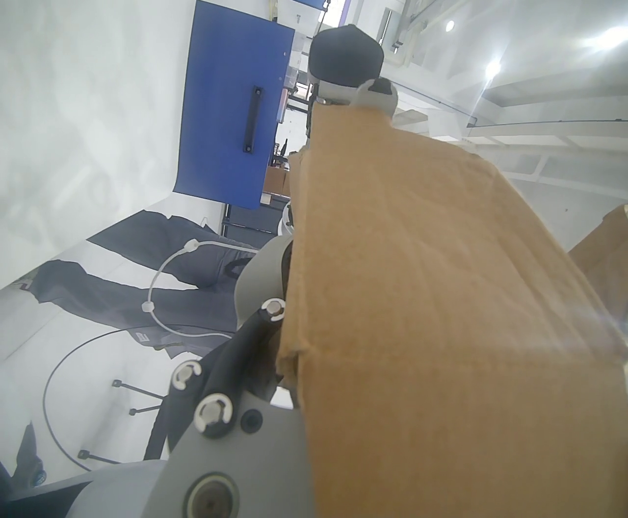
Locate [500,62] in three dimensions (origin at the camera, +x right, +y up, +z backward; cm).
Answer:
(399.8, 401.9, -435.7)

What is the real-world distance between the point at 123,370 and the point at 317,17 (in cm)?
667.4

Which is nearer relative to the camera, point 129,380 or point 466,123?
point 129,380

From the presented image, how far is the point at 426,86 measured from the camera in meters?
5.525

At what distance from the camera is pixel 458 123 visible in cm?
573.4

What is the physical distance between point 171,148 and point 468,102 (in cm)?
735.6

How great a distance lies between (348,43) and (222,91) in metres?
0.411

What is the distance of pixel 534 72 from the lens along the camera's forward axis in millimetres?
3893

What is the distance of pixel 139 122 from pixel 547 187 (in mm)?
6517

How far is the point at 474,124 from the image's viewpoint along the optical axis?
5.650 metres

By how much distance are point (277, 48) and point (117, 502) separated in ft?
2.677

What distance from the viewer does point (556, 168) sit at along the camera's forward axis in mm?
4138

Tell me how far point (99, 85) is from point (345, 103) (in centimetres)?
25.1

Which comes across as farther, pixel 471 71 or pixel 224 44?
pixel 471 71

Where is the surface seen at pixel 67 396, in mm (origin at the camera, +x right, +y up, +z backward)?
(-1345, -778, -1212)

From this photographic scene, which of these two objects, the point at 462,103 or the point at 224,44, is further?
the point at 462,103

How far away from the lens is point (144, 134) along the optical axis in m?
0.333

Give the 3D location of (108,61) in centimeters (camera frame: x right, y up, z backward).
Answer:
(-20.6, 20.7, -22.3)

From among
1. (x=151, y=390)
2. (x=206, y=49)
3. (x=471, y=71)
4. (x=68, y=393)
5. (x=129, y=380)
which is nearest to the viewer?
(x=206, y=49)

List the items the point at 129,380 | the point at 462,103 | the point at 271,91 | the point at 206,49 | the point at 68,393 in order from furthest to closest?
1. the point at 462,103
2. the point at 129,380
3. the point at 68,393
4. the point at 271,91
5. the point at 206,49

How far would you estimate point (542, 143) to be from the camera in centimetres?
422.3

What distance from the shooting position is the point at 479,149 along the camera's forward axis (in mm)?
5794

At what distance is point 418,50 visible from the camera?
568.1cm
